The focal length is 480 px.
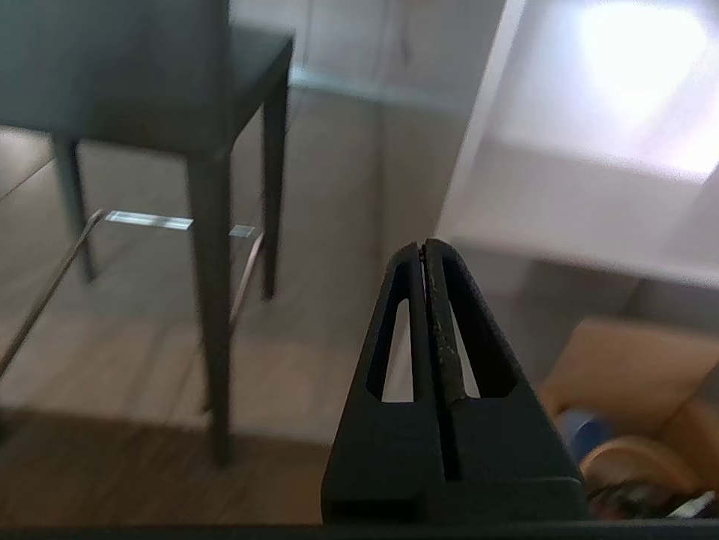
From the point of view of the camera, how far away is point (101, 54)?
0.420m

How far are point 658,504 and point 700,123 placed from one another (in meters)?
0.631

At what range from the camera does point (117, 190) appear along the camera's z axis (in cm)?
136.3

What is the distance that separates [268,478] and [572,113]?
2.575ft

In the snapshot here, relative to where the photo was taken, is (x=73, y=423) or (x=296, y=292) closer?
(x=73, y=423)

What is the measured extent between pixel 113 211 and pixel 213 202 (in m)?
0.908

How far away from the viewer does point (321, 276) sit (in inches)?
46.77

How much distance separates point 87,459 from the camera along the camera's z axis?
760 millimetres

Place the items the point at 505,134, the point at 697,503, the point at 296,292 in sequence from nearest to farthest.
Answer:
the point at 697,503
the point at 505,134
the point at 296,292

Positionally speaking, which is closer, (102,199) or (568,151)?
(568,151)

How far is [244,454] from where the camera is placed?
0.804 meters

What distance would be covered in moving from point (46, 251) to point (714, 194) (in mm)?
1362

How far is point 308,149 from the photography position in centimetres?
171.9

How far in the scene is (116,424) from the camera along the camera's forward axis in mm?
811

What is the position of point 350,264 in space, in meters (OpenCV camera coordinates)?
(-0.019, -0.013, 1.243)

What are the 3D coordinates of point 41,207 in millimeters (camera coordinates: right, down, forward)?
(-793, -156, 1241)

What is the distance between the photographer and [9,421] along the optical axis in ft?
2.593

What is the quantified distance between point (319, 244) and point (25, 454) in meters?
0.755

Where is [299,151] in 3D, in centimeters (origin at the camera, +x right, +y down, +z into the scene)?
(-20.5, -40.7, 168.5)

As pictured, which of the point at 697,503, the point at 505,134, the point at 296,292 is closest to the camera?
the point at 697,503

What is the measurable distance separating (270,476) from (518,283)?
2.039 ft

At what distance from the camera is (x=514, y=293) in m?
1.039

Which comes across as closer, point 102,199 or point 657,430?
point 657,430
